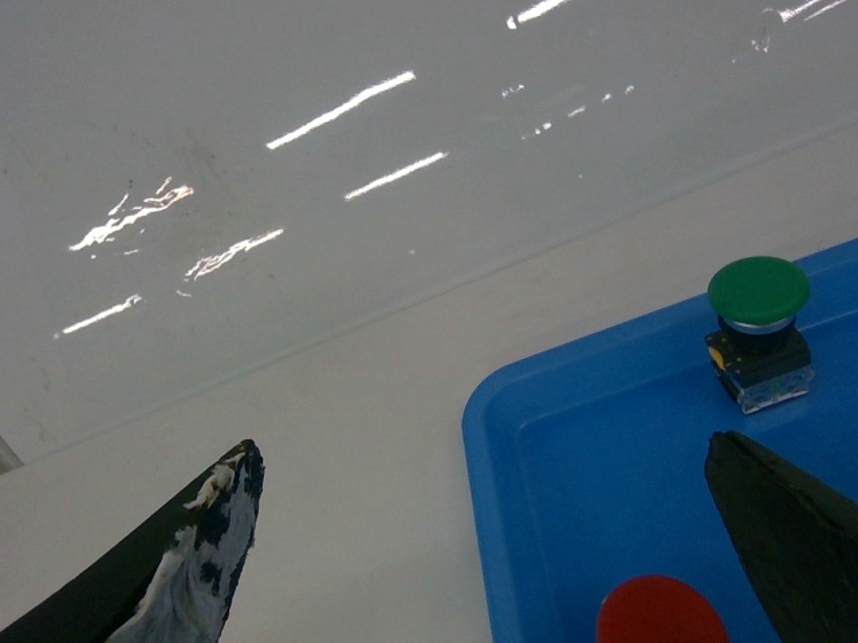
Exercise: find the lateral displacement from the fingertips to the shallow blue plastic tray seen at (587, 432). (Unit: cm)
7.6cm to the right
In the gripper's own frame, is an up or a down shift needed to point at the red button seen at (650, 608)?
down
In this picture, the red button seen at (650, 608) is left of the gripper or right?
right
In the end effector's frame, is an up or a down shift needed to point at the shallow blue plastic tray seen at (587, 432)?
down
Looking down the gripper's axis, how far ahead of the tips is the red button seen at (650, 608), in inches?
0.9in
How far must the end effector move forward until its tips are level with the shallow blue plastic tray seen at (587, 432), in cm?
15.5cm
